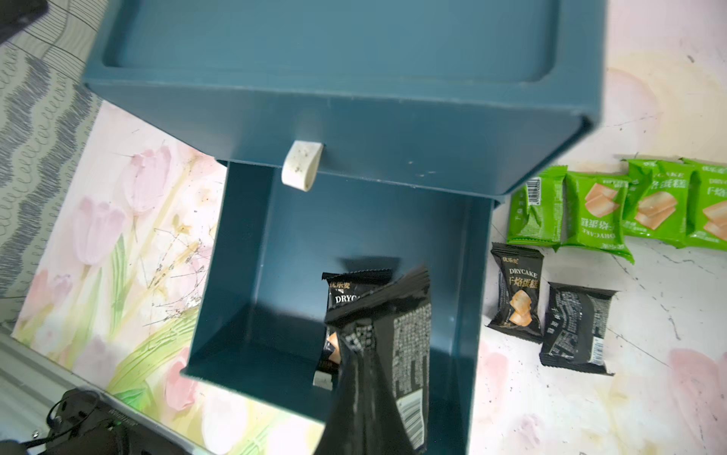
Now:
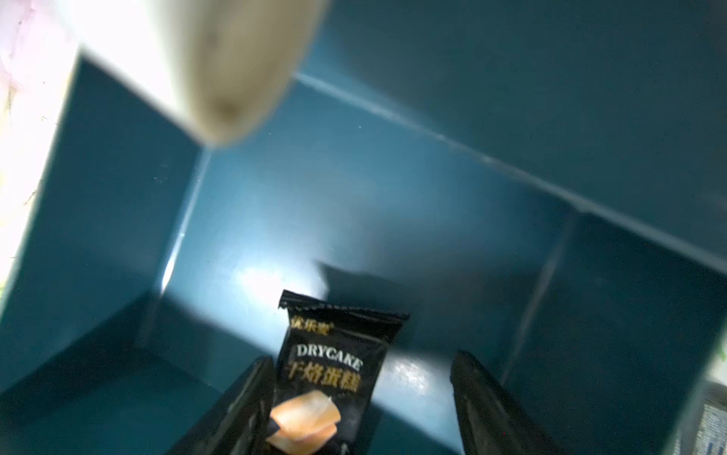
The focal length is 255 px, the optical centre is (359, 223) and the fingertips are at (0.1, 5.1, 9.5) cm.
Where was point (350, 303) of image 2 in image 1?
[360, 270]
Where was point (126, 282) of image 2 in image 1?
[238, 298]
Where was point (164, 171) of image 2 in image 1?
[249, 232]
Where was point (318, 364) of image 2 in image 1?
[347, 304]
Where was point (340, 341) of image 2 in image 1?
[357, 290]
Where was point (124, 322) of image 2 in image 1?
[239, 322]
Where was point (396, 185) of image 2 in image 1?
[371, 210]
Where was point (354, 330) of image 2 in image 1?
[364, 283]
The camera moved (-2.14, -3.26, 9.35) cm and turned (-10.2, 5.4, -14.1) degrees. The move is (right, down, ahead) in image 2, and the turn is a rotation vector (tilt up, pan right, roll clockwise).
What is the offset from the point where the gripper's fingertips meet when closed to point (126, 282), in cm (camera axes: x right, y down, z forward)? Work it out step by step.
Match in image 1: (238, 298)
Lens distortion: small
Without the rotation = (238, 298) rotated by (10.2, -5.4, 14.1) degrees = (201, 219)
Disparity in x = 201 − 126 = 75 px
Pixels from centre = 201 − 359 = -158 px
Depth = (focal length × move right − pixels from centre × move ahead) ÷ disparity = (255 × (-2.14) − (-158) × 9.35) ÷ 75 = (-545.7 − (-1477.3)) ÷ 75 = 931.6 ÷ 75 = 12.4 cm
Right of the camera ≈ -11.4 cm
Down from the camera ≈ 2.7 cm
Offset = (right, down, depth) − fingertips = (-11.4, 2.7, 12.4) − (0.1, 5.1, 9.5) = (-11.5, -2.4, 2.9) cm
Between the fingers? no
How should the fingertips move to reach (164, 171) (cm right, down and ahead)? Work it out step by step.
Match in image 1: (249, 232)
Lens distortion: small
Without the rotation = (249, 232) rotated by (10.2, -5.4, 14.1) degrees = (224, 154)
Disparity in x = 224 − 164 = 60 px
Pixels from centre = 224 − 359 = -135 px
Depth = (focal length × move right − pixels from centre × move ahead) ÷ disparity = (255 × (-2.14) − (-135) × 9.35) ÷ 60 = (-545.7 − (-1262.25)) ÷ 60 = 716.55 ÷ 60 = 11.9 cm
Right of the camera = (x − centre x) × depth ÷ focal length = (164 − 359) × 11.9 ÷ 255 = -9.1 cm
Down from the camera = (y − centre y) × depth ÷ focal length = (171 − 223) × 11.9 ÷ 255 = -2.4 cm
Offset = (right, down, depth) − fingertips = (-9.1, -2.4, 11.9) − (0.1, 5.1, 9.5) = (-9.2, -7.5, 2.4) cm
Between the fingers? no
